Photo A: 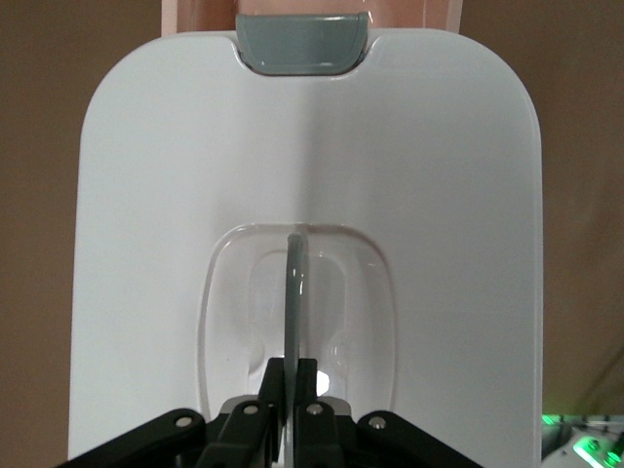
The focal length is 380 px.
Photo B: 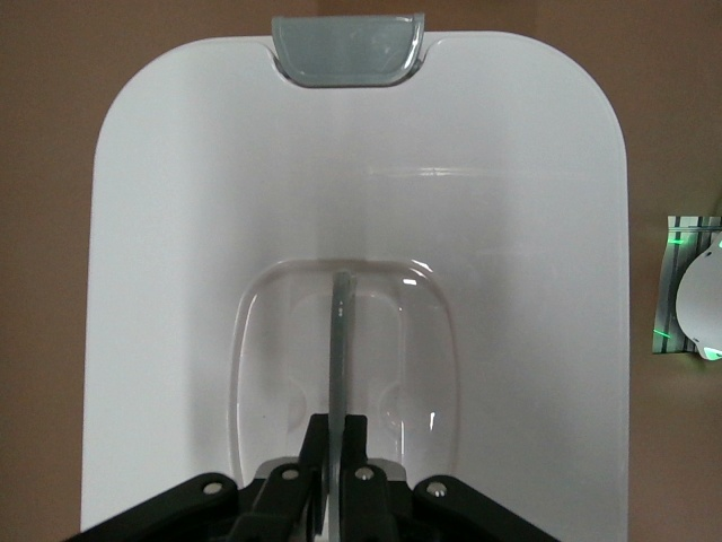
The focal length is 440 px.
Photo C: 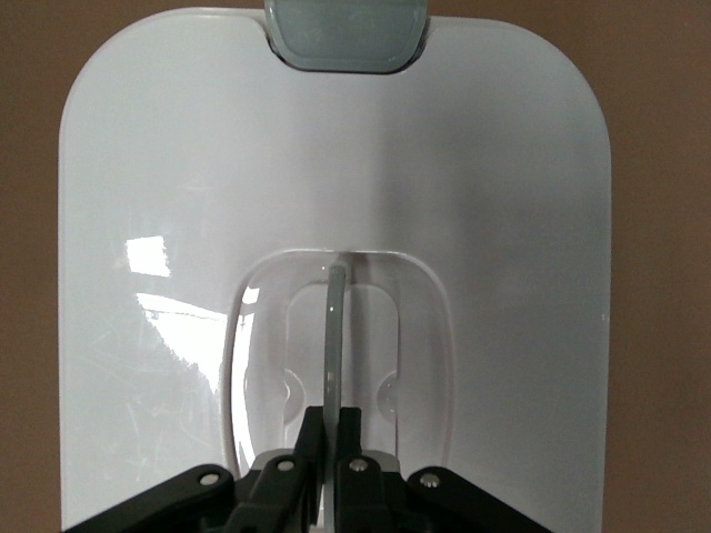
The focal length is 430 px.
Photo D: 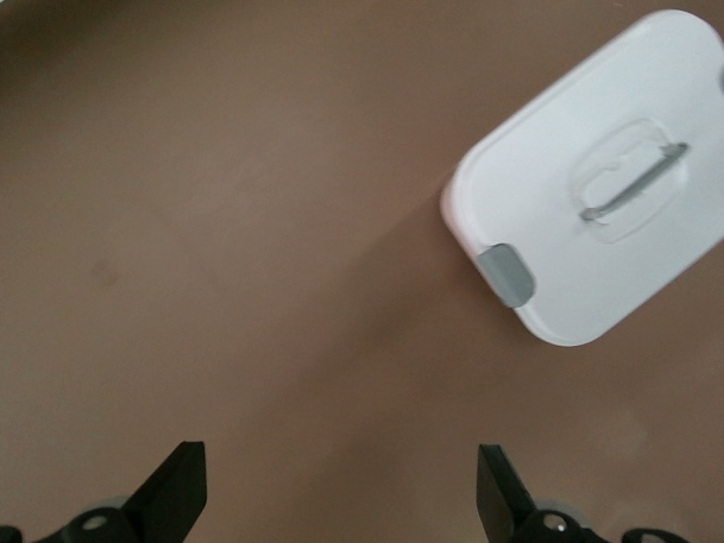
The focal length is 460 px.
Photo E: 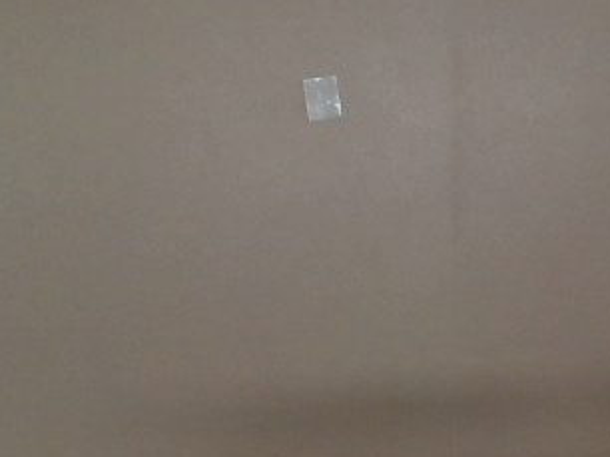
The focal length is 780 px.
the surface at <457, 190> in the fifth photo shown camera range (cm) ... 54.2
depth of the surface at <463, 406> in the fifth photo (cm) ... 54.4
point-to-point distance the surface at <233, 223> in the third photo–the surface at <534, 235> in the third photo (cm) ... 13.0
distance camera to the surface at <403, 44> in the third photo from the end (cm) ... 18.0
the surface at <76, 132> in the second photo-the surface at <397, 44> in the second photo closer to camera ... surface at <397, 44> in the second photo
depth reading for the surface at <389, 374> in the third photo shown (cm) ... 18.4
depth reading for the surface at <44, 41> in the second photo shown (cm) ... 39.6
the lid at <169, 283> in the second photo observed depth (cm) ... 19.2
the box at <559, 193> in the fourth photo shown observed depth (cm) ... 44.7
